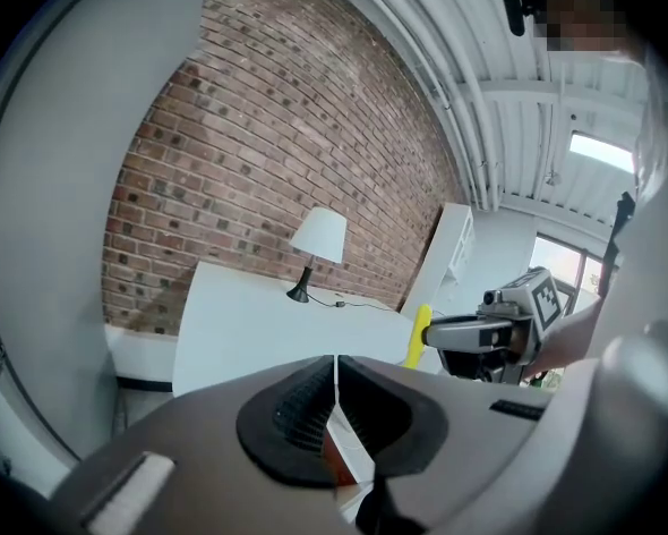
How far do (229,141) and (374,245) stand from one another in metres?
1.039

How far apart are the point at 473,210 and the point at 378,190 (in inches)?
95.03

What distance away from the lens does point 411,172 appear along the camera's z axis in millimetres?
1206

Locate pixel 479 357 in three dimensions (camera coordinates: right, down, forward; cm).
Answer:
(18.1, 11.1, 15.8)

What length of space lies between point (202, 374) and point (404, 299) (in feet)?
6.249

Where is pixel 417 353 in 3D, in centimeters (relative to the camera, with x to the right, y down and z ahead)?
(9.9, 10.1, 17.8)

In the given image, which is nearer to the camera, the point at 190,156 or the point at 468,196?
the point at 190,156

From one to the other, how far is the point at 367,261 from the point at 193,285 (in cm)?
104.1

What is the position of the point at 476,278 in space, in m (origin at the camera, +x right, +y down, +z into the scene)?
(2.051, 0.148, 2.047)

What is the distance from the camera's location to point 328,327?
57.5 cm

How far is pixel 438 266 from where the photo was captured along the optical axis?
153.3 cm

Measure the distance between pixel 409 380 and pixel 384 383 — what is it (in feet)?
0.040

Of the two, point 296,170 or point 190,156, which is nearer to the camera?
point 190,156

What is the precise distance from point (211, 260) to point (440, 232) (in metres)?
1.920

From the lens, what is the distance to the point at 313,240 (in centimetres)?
58.9

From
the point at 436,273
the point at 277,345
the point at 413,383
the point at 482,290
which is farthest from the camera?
the point at 482,290

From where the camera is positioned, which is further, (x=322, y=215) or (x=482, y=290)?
(x=482, y=290)

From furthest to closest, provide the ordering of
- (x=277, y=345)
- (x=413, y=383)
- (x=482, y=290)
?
(x=482, y=290) → (x=277, y=345) → (x=413, y=383)

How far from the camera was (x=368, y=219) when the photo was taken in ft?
3.567

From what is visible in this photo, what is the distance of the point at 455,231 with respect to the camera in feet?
4.857

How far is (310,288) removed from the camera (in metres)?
0.936

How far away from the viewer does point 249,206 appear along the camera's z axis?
0.658 metres

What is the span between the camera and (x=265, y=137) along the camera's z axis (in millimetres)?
587
